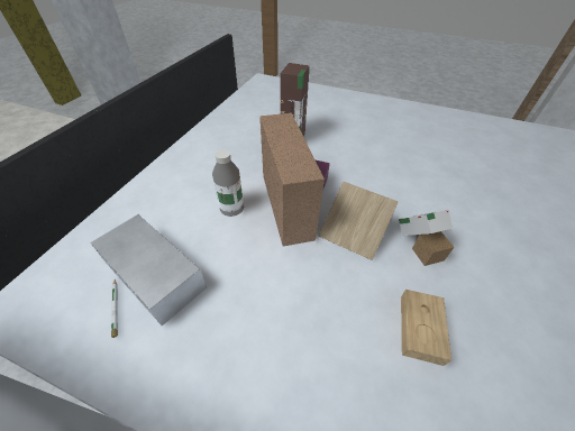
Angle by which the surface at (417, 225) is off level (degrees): 90
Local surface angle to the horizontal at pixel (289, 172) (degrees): 0
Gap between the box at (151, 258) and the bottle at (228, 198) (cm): 14.3
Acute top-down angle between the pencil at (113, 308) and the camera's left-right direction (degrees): 68
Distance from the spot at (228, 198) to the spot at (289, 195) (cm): 17.4
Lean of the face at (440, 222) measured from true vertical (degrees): 52
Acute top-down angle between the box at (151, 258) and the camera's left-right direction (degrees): 40
